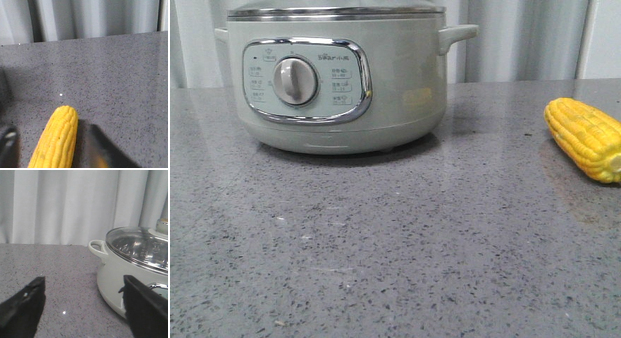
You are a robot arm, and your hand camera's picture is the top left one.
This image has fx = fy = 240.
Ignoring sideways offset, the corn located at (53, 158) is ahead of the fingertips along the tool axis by 135 millimetres.
